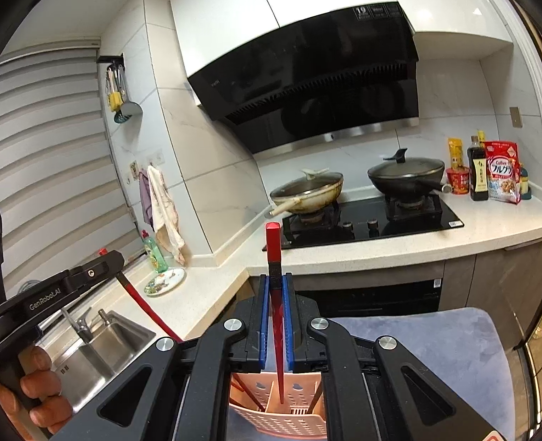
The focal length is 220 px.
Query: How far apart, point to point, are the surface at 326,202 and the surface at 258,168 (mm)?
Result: 570 mm
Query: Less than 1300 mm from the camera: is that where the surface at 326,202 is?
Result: yes
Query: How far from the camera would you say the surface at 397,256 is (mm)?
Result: 543 mm
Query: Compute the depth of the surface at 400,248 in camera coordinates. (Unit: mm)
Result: 563 mm
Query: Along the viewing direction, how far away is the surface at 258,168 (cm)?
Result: 126 cm
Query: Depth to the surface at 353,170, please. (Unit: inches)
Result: 41 in
